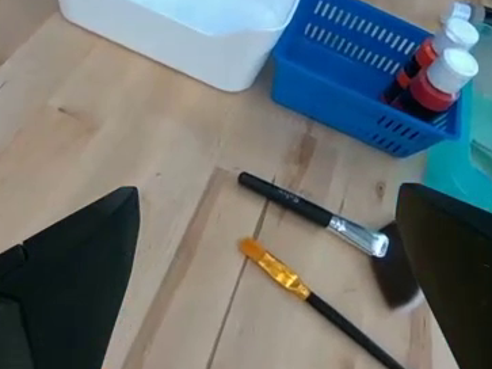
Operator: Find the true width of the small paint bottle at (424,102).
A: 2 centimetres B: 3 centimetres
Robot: B: 3 centimetres
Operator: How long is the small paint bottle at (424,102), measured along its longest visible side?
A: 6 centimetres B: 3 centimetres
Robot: A: 6 centimetres
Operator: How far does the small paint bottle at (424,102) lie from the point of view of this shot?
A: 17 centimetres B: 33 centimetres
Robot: B: 33 centimetres
